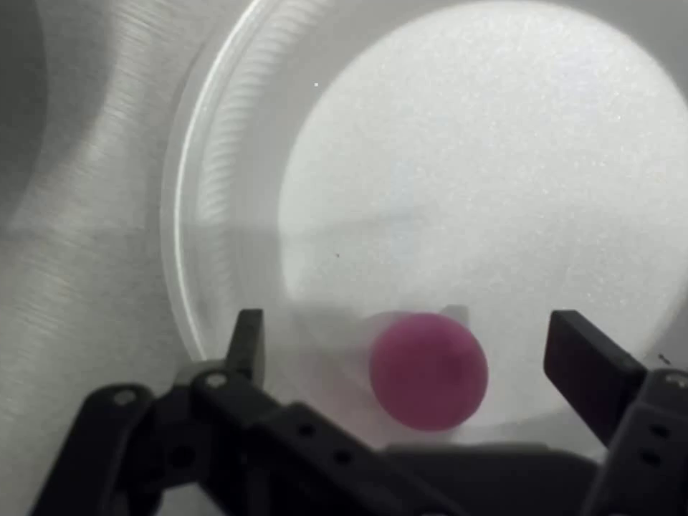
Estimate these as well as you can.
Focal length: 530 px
Input: What's the camera's distance to the pink ball at (428,373)?
Output: about 0.193 m
Input: From the spot at (335,89), how far is the spot at (61,333)?
Output: about 0.141 m
Input: What's the 3D distance the pink ball at (428,373) to the spot at (610,289)?
Output: about 0.081 m
Input: For the log: distance between the spot at (2,422) and the spot at (678,474)?
Output: about 0.227 m
Input: What depth does the camera see the spot at (2,422) at?
Output: about 0.204 m
